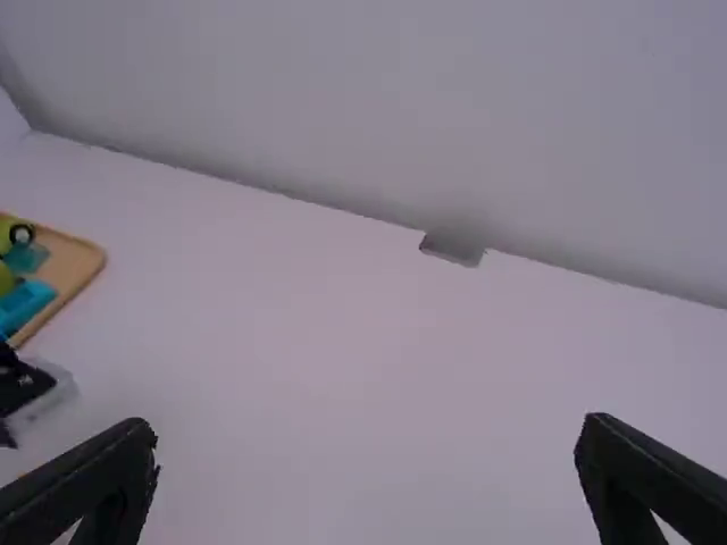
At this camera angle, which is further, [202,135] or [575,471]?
[202,135]

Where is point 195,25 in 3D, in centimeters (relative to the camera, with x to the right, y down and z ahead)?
(-18.1, -27.0, 47.1)

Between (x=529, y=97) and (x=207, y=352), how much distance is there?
1.193 feet

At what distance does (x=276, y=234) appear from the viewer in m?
0.52

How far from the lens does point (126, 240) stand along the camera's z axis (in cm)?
53.8

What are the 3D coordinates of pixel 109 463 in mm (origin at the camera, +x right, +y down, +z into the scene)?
(-45, 33, 79)

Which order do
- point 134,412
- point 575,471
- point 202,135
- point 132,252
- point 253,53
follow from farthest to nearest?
point 202,135, point 132,252, point 253,53, point 134,412, point 575,471

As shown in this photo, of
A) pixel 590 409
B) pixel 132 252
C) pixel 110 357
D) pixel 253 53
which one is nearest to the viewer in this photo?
pixel 590 409

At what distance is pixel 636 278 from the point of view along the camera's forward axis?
44.0 centimetres

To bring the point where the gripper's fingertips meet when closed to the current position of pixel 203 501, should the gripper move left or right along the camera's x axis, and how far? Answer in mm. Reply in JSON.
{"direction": "left", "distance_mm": 121}

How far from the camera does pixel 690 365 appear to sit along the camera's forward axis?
1.193 feet

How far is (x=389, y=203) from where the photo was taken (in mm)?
525

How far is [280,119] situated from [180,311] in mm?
242

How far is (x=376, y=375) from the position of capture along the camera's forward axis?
1.266 ft

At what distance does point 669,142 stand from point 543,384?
21.4 cm

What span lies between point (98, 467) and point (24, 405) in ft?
0.73

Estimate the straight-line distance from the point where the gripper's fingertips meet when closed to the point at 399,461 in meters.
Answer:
0.26

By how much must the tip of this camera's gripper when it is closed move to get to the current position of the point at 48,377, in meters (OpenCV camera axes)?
(-0.191, 0.025, 0.170)

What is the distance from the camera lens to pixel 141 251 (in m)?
0.52

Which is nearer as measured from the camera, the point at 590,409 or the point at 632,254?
the point at 590,409

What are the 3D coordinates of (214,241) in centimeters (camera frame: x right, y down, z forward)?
(-17.7, -4.3, 52.1)

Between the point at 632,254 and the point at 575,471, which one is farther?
the point at 632,254

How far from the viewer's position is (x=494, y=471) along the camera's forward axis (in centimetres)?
32.4

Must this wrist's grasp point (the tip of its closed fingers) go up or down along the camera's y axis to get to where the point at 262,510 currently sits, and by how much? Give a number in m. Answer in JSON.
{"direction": "down", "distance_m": 0.134}

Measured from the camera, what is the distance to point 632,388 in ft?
1.17

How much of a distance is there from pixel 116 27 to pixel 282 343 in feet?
1.43

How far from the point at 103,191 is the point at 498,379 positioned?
570mm
